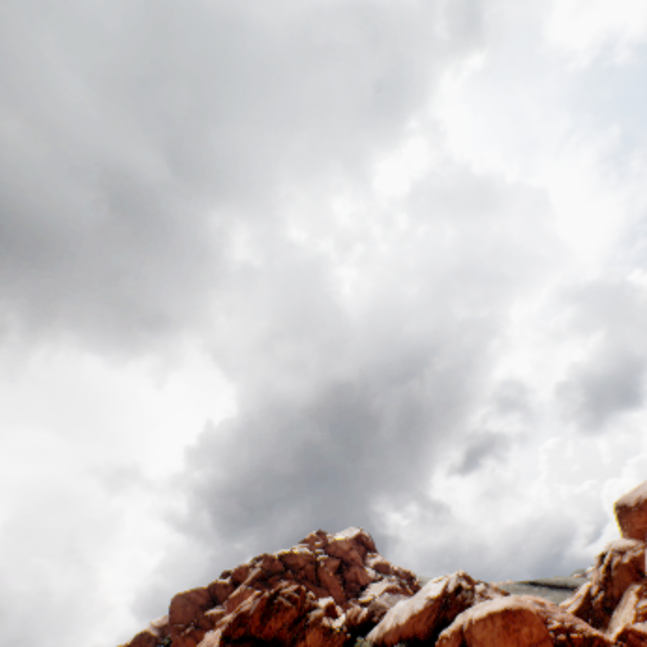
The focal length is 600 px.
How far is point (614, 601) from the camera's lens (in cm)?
6457

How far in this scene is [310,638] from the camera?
145ft

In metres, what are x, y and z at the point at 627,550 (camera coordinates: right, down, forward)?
(34.88, 26.18, 65.55)

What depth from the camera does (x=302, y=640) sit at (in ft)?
146

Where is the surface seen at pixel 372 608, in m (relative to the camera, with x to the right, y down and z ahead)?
(3.94, 22.67, 45.80)

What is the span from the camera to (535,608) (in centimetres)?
3436

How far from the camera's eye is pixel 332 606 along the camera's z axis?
61.6 meters

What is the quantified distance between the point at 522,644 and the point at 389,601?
18157 millimetres

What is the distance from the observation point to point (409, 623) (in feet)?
120

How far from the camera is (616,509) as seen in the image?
71.6 m

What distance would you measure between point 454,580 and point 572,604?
47.4 metres

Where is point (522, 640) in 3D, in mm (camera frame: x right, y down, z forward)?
(10297, 16431, 29449)

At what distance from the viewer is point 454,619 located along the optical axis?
115ft

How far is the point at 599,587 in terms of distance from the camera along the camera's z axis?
220 ft
